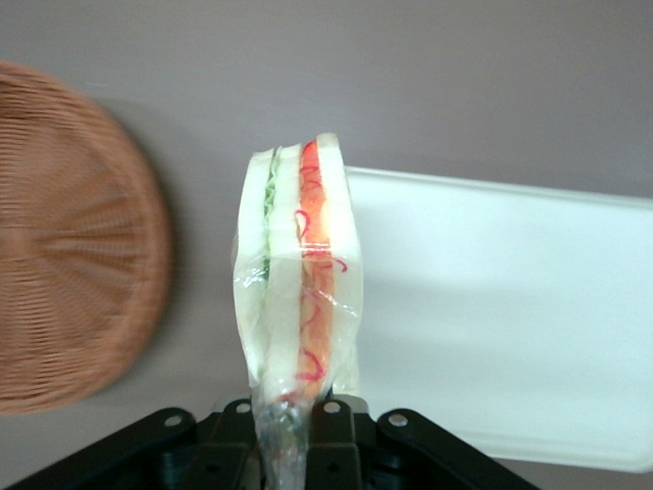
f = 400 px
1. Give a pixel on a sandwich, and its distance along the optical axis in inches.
[299, 281], 5 inches
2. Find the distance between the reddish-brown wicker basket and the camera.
15 inches
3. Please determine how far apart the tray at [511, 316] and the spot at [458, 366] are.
3 inches
